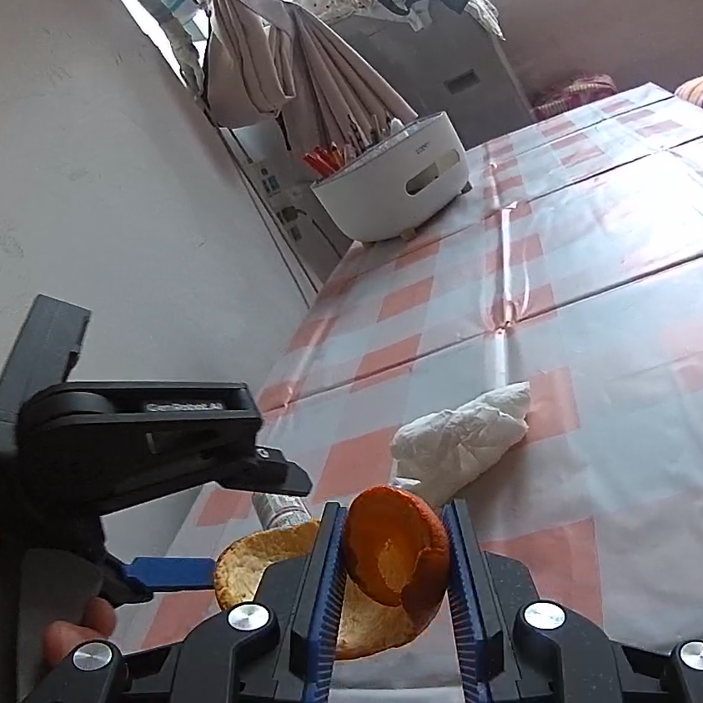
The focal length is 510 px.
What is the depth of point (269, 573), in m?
0.096
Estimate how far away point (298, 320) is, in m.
0.940
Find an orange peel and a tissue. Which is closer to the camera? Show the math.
Orange peel: at (392, 557), depth ≈ 11.1 cm
Tissue: at (463, 434), depth ≈ 23.5 cm
Compare the depths: 11.1 < 23.5
Closer: orange peel
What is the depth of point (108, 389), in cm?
14.6
